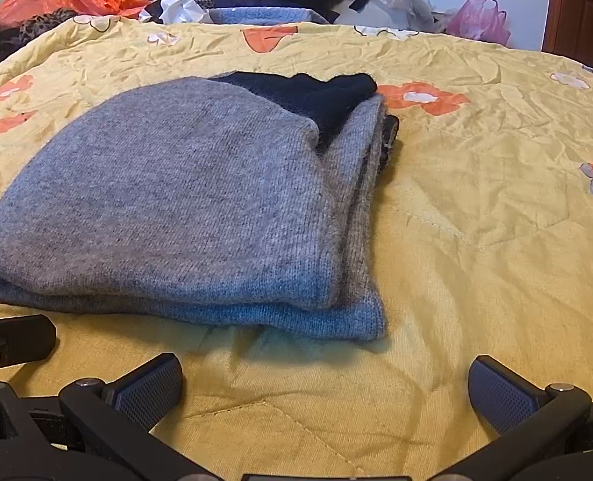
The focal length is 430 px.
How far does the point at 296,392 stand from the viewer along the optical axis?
13.4 centimetres

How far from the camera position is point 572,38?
1.72 meters

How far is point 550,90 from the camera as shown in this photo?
1.392 feet

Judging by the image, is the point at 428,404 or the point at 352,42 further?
the point at 352,42

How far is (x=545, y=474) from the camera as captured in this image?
0.05 meters

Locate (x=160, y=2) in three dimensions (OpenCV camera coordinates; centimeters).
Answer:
(-30.8, -53.0, 82.8)

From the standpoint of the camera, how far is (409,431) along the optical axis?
0.12 meters

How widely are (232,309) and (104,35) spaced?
0.76m

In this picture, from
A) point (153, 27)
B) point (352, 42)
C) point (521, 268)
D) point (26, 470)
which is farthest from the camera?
point (153, 27)

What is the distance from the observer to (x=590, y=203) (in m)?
0.22

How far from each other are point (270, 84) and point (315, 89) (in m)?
0.04

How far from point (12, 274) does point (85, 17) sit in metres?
0.74

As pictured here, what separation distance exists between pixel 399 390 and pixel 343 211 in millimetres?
76

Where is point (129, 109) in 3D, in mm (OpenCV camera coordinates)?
(-108, -84, 256)

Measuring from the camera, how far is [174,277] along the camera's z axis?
0.15 metres

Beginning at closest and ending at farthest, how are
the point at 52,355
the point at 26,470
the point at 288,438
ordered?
the point at 26,470
the point at 288,438
the point at 52,355

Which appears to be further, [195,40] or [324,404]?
[195,40]

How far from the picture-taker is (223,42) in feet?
1.81

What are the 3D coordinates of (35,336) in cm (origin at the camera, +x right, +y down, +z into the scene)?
(-10.1, 3.6, 14.2)

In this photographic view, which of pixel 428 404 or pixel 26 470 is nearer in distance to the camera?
pixel 26 470

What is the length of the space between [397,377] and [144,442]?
95 millimetres

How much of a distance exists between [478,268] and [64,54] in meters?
0.71

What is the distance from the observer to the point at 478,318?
158 millimetres
